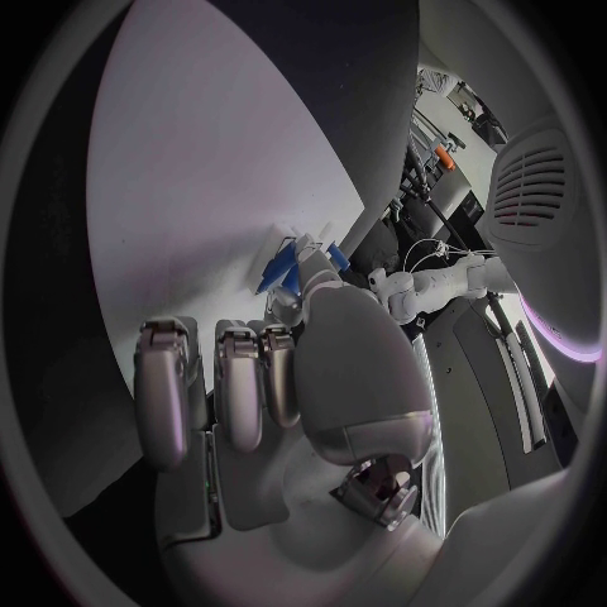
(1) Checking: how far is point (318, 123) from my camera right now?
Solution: About 0.088 m.
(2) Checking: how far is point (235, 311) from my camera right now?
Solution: About 0.180 m.
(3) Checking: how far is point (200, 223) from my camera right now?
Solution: About 0.076 m.
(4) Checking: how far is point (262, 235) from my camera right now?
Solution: About 0.130 m.
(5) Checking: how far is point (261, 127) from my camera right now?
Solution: About 0.064 m.
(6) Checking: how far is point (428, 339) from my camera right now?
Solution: About 2.310 m.
